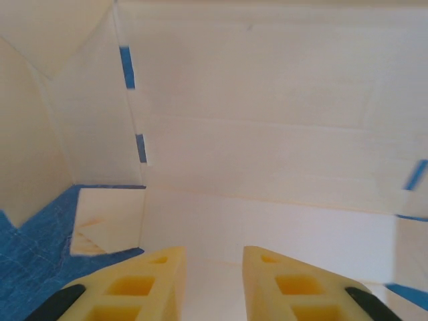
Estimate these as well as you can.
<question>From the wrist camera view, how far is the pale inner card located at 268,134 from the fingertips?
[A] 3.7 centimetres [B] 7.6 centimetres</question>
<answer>B</answer>
